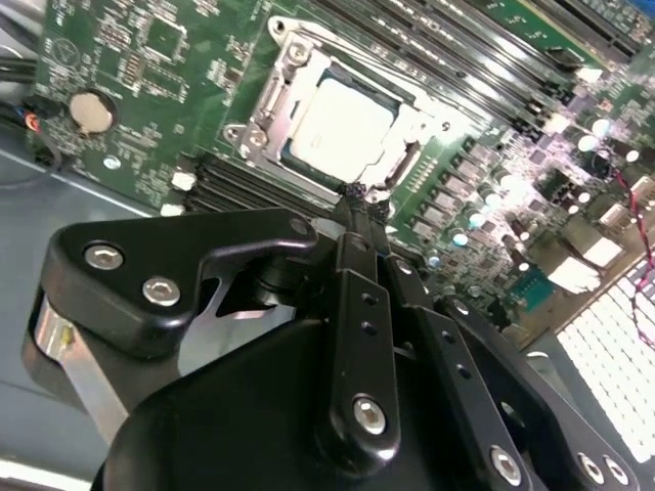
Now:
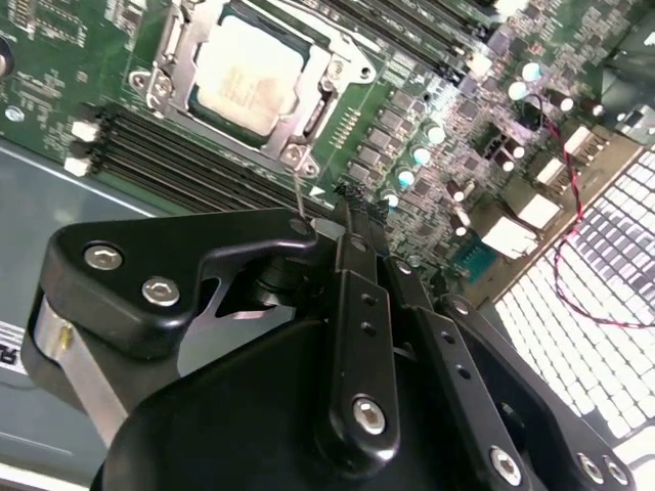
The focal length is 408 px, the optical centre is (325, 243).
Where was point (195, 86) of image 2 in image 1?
[289, 139]
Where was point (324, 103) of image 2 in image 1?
[407, 154]
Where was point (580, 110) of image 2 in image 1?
[641, 159]
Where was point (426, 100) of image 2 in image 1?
[499, 150]
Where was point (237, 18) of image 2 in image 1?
[335, 80]
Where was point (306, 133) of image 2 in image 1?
[387, 180]
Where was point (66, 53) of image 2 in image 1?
[166, 108]
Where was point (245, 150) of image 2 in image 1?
[327, 195]
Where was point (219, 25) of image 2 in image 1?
[318, 86]
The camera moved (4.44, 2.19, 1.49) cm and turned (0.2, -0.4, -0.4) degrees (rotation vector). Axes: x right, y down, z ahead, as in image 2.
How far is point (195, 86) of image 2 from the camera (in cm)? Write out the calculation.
Match in image 1: (289, 139)
Lens distortion: small
Corrected for the turn = (289, 139) rotated by (-0.2, 0.4, 0.4) degrees = (293, 140)
Shift in x = 293 - 195 = 98 px
Pixels from centre = 293 - 325 = -32 px
Depth = (focal length × move right - pixels from centre × move ahead) / shift = (408 × 4.44 - (-32) × 1.49) / 98 = (1811.52 - (-47.68)) / 98 = 1859.2 / 98 = 19.0 cm
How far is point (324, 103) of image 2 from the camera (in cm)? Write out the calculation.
Match in image 1: (407, 154)
Lens distortion: small
Corrected for the turn = (407, 154) rotated by (-0.2, 0.4, 0.4) degrees = (411, 156)
Shift in x = 411 - 324 = 87 px
Pixels from centre = 411 - 325 = 86 px
Depth = (focal length × move right - pixels from centre × move ahead) / shift = (408 × 4.44 - 86 × 1.49) / 87 = (1811.52 - 128.14) / 87 = 1683.38 / 87 = 19.3 cm
